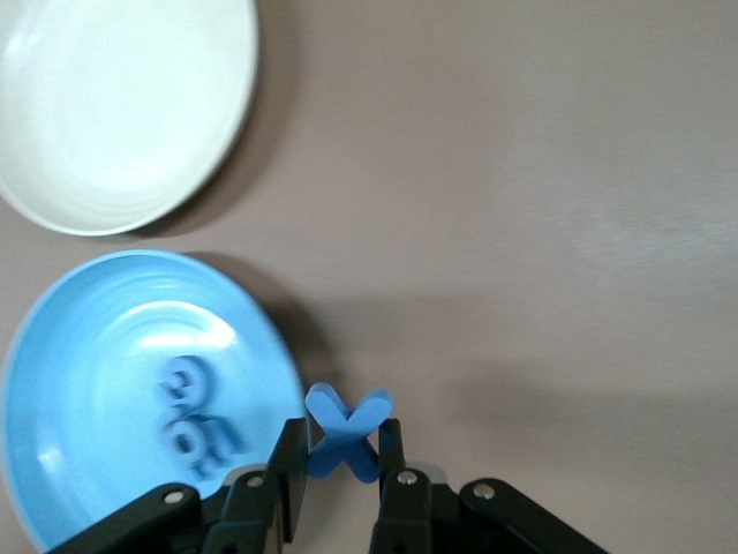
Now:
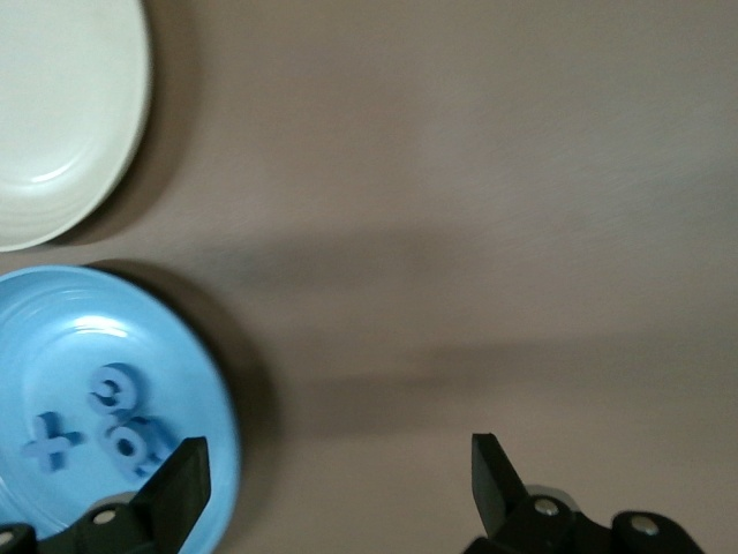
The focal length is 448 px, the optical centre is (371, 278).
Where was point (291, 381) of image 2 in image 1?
[362, 388]
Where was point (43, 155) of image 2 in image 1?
[145, 150]
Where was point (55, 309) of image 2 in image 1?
[137, 297]
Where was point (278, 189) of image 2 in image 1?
[366, 190]
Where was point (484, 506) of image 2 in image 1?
on the gripper
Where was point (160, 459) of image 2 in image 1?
[220, 460]
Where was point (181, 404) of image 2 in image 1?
[247, 403]
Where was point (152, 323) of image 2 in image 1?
[228, 317]
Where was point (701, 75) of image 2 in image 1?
out of view
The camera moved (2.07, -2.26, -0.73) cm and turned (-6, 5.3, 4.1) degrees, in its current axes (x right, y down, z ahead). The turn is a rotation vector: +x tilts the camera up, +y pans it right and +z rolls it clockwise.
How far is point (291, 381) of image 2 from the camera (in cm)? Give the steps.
In image 1: (362, 388)
Lens distortion: small
With the camera's turn undone = (362, 388) rotated by (6, -5.3, -4.1) degrees = (327, 342)
Disparity in y = 342 − 381 = -39 px
Pixels from centre = 342 − 278 = 64 px
Depth = (focal length × move down − pixels from centre × move ahead) ÷ disparity = (448 × (-2.26) − 64 × (-0.73)) ÷ (-39) = (-1012.48 − (-46.72)) ÷ (-39) = -965.76 ÷ (-39) = 24.8 cm
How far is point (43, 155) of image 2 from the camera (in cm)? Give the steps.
In image 1: (145, 150)
Lens distortion: small
With the camera's turn undone = (145, 150) rotated by (6, -5.3, -4.1) degrees = (69, 109)
Disparity in y = 109 − 155 = -46 px
Pixels from centre = 109 − 278 = -169 px
Depth = (focal length × move down − pixels from centre × move ahead) ÷ disparity = (448 × (-2.26) − (-169) × (-0.73)) ÷ (-46) = (-1012.48 − 123.37) ÷ (-46) = -1135.85 ÷ (-46) = 24.7 cm
